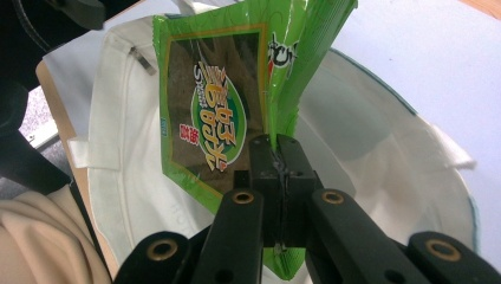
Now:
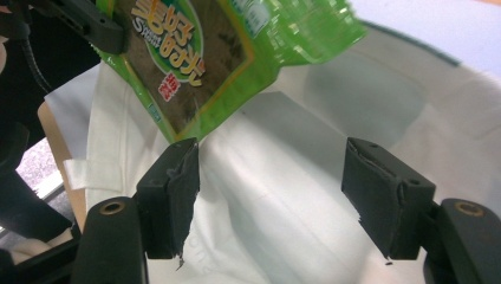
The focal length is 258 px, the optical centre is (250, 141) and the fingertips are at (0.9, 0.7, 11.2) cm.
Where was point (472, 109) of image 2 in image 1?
[421, 151]
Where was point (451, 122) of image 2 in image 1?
[406, 155]
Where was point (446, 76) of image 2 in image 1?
[406, 119]
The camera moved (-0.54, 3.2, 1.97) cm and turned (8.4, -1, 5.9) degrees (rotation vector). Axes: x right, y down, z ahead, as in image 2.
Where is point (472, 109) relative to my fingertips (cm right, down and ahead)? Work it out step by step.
Same point in image 1: (421, 151)
Lens distortion: small
Corrected for the turn = (421, 151) rotated by (-8.4, 1, -5.9) degrees = (432, 171)
Shift in y = 171 - 109 = 62 px
Pixels from centre = 171 - 141 = 30 px
Depth = (focal length × move down - pixels from centre × move ahead) / shift = (258 × 3.2 - 30 × 1.97) / 62 = (825.6 - 59.1) / 62 = 766.5 / 62 = 12.4 cm
Right of the camera = (x - centre x) × depth / focal length = (472 - 250) × 12.4 / 258 = 10.7 cm
Down from the camera = (y - centre y) × depth / focal length = (109 - 141) × 12.4 / 258 = -1.5 cm
Offset = (right, down, depth) - fingertips = (10.7, -1.5, 12.4) - (0.9, 0.7, 11.2) = (9.8, -2.2, 1.2) cm
If I closed now, would that point be between the fingertips? no
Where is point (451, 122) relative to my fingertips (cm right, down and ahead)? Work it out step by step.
Same point in image 1: (406, 155)
Lens distortion: small
Corrected for the turn = (406, 155) rotated by (-8.4, 1, -5.9) degrees = (417, 177)
Shift in y = 177 - 122 = 55 px
Pixels from centre = 177 - 141 = 36 px
Depth = (focal length × move down - pixels from centre × move ahead) / shift = (258 × 3.2 - 36 × 1.97) / 55 = (825.6 - 70.92) / 55 = 754.68 / 55 = 13.7 cm
Right of the camera ≈ 10.9 cm
Down from the camera ≈ -1.0 cm
Offset = (right, down, depth) - fingertips = (10.9, -1.0, 13.7) - (0.9, 0.7, 11.2) = (10.0, -1.7, 2.5) cm
If I closed now, would that point be between the fingertips? no
